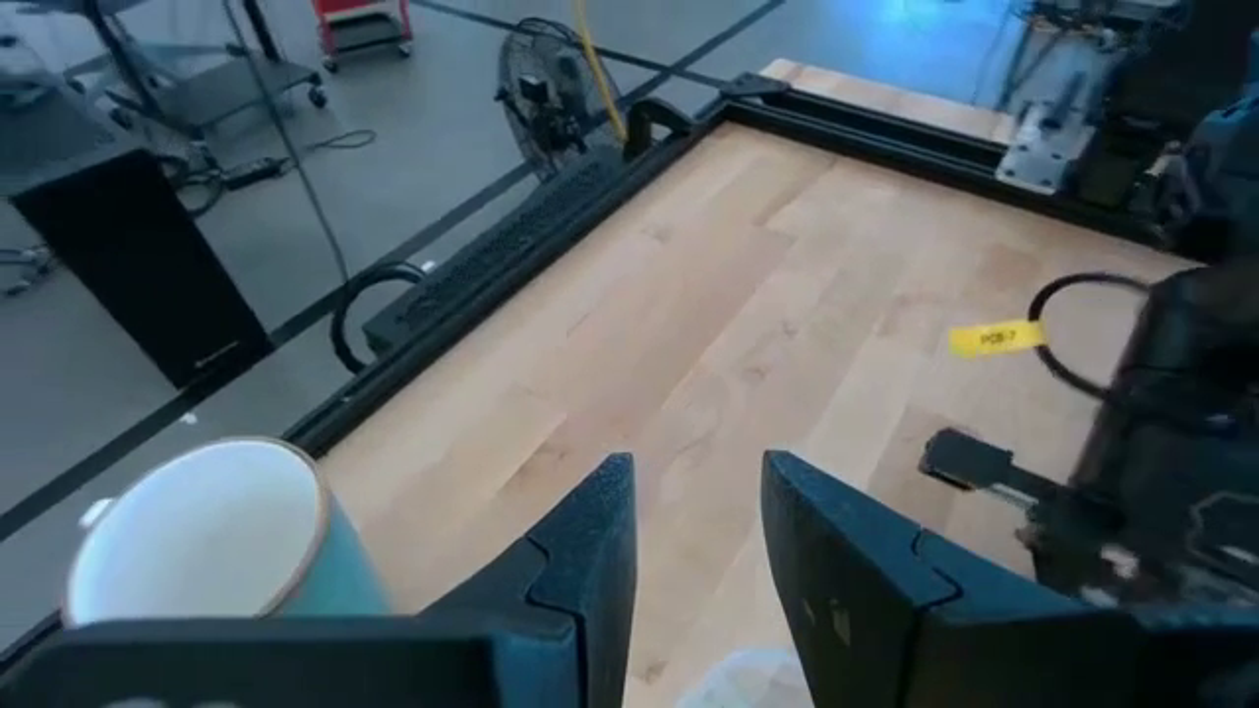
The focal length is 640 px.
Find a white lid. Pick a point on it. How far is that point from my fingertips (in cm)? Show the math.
Where the fingertips would meet: pixel (694, 472), depth ≈ 11.0 cm
White lid: pixel (199, 541), depth ≈ 25.0 cm
Ahead = object depth - fingertip depth = 25.0 - 11.0 = 14.0 cm
Right of the fingertips ≈ -18.2 cm
Down from the fingertips ≈ 5.3 cm
Total distance = √(ahead² + right² + down²) = √(14.0² + (-18.2)² + 5.3²) = 23.6 cm
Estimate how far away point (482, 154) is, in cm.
261.7
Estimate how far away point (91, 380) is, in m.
1.75
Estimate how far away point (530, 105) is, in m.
1.92
